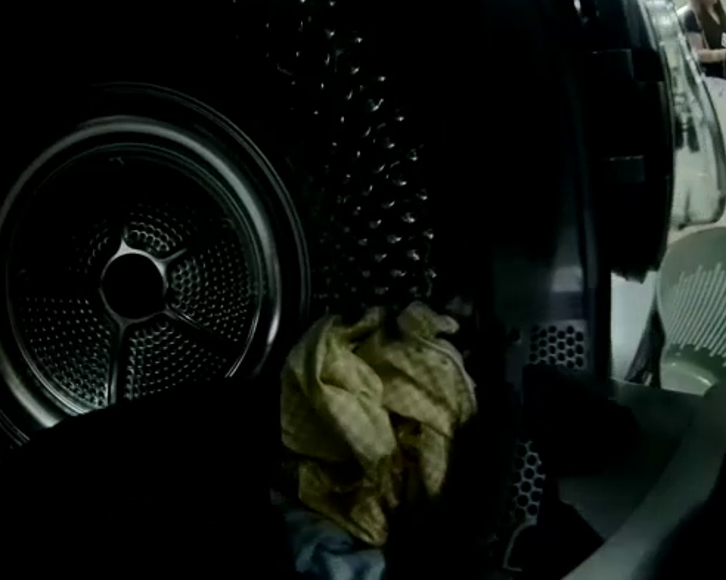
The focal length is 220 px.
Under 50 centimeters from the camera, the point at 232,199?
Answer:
Yes.
